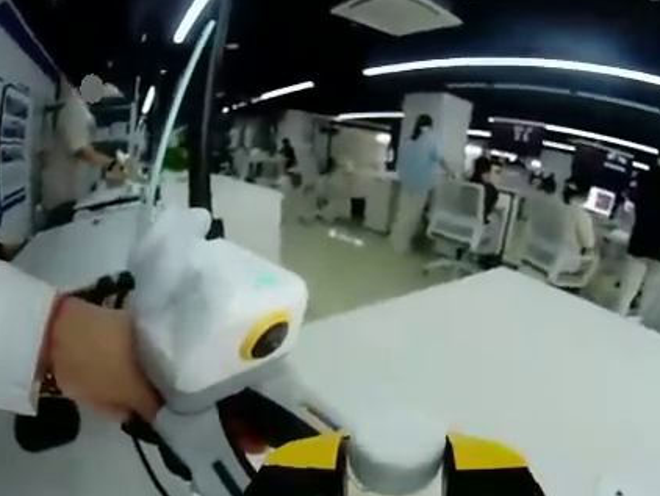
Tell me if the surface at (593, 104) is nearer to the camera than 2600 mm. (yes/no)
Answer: No.
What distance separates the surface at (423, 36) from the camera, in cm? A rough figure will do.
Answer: 339
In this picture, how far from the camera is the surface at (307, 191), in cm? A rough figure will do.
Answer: 482
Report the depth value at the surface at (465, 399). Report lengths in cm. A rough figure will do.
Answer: 34
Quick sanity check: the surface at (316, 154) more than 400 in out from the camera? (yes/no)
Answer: No.
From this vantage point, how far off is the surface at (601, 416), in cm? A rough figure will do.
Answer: 27
